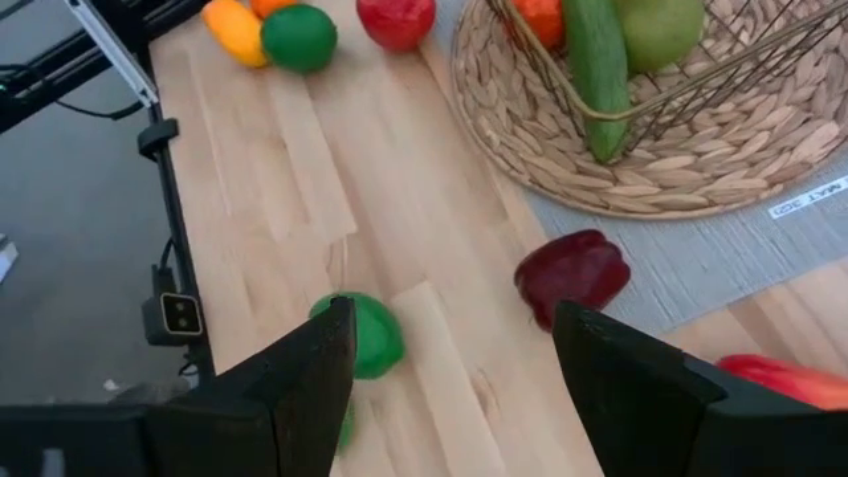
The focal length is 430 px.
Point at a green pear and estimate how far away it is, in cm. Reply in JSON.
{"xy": [656, 28], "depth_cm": 33.6}
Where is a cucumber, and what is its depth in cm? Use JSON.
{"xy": [596, 60], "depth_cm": 34.9}
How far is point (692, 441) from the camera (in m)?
0.06
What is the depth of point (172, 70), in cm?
58.0
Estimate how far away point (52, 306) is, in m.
1.67
